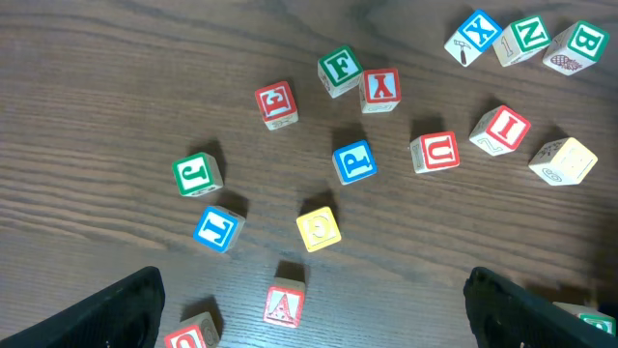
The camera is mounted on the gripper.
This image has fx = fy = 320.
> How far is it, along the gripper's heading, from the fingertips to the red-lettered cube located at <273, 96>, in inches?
It's 8 inches.
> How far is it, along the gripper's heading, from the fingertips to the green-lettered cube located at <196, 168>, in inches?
It's 7 inches.
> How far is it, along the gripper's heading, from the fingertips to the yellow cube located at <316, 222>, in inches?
It's 6 inches.
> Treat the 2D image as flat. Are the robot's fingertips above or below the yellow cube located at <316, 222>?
The robot's fingertips appear below the yellow cube located at <316, 222> in the 2D image.
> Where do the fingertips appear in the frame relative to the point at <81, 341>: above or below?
In the frame, the fingertips are above the point at <81, 341>.
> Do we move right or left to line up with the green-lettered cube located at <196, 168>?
Left, that's it.
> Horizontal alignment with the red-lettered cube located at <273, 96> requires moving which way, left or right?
Left for the red-lettered cube located at <273, 96>.
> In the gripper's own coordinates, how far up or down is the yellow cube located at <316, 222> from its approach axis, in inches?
You'd move 3 inches down.
